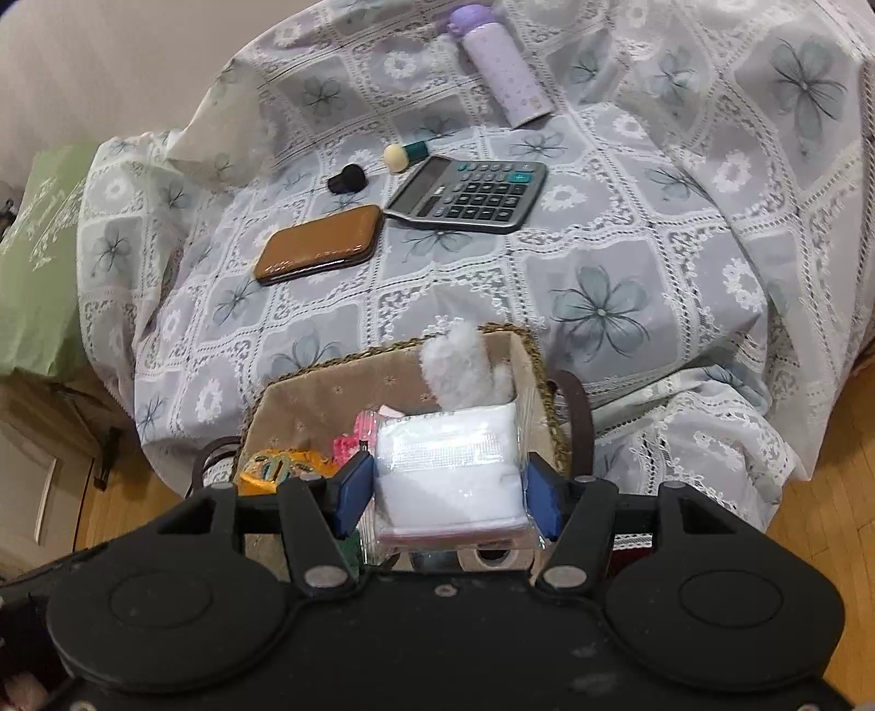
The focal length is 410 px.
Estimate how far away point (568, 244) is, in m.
0.305
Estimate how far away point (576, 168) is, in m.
0.368
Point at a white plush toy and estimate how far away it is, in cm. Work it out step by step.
Location: (454, 361)
Edge pixels: (432, 391), (488, 359)
Span in the image = √((488 − 432)² + (391 − 359)²) = 64 px
Physical span ≈ 4.4 cm
Distance from the camera = focal length × physical span ÷ span in the image = 410 × 4.4 ÷ 64 = 28.2 cm
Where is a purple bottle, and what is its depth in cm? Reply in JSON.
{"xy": [487, 42], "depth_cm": 40.1}
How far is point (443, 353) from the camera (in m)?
0.269
